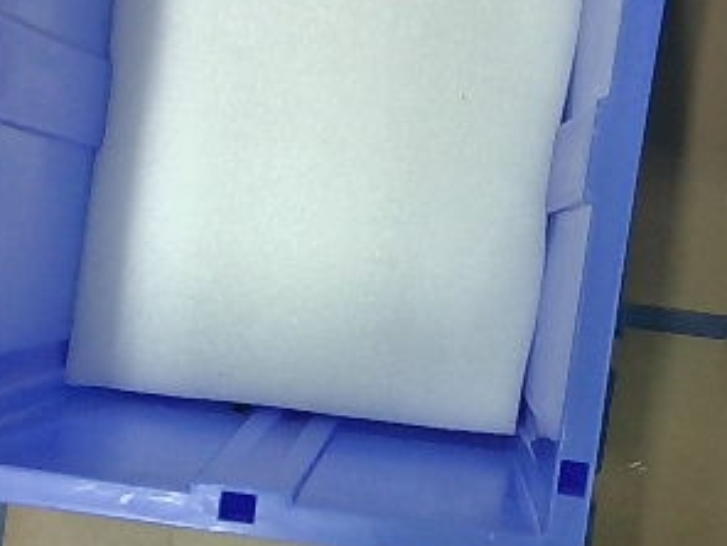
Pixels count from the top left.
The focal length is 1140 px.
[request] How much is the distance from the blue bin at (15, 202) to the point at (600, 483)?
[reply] 24.9 centimeters
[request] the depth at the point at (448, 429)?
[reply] 43.0 centimeters
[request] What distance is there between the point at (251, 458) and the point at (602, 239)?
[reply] 13.4 centimeters
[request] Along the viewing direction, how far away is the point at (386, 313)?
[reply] 43.0 centimeters
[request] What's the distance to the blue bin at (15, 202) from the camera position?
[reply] 37.5 centimeters
